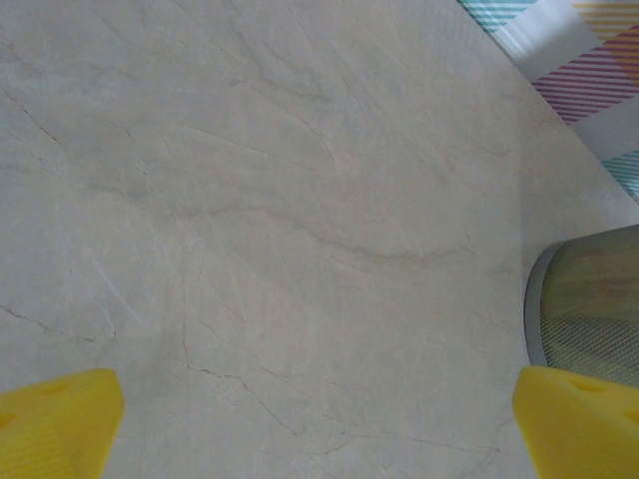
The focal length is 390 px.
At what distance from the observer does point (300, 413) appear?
10.79 inches

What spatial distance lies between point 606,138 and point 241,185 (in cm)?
52.6

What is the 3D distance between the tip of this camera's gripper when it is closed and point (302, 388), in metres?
0.198

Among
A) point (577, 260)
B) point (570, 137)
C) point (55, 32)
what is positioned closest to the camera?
point (55, 32)

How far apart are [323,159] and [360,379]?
177 mm

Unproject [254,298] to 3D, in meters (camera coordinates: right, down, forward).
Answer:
(-0.042, 0.040, 0.273)

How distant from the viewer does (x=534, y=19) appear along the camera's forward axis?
0.441 meters

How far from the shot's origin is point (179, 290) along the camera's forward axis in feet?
0.820

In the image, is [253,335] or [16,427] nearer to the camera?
[16,427]

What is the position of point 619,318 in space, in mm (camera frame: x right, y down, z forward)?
(259, 66, 329)

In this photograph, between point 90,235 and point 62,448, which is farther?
point 90,235

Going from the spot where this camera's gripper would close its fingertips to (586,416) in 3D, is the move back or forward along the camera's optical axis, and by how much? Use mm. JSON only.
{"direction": "back", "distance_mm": 23}

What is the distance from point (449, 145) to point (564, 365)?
23.9 cm

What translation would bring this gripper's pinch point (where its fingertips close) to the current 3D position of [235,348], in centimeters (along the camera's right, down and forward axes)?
(-5.3, 3.7, 16.7)

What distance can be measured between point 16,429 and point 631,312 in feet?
1.337

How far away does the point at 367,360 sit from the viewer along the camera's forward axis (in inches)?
12.14

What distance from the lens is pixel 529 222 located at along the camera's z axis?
44.3 centimetres

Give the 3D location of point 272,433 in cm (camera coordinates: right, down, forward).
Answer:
(-2.8, 13.0, 26.2)

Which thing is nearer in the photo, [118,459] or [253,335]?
[118,459]

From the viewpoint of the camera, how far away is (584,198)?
1.676 feet

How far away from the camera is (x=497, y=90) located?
0.457 m

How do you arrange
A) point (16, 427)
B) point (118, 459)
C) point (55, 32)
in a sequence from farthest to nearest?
point (55, 32) → point (118, 459) → point (16, 427)

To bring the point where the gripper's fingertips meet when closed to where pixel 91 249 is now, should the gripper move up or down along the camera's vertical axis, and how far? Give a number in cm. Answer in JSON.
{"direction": "up", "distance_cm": 3.0}

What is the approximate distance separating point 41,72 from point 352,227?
0.767 feet

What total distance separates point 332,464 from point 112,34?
0.332 metres

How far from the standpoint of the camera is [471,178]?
1.336 feet

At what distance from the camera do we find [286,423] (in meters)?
0.268
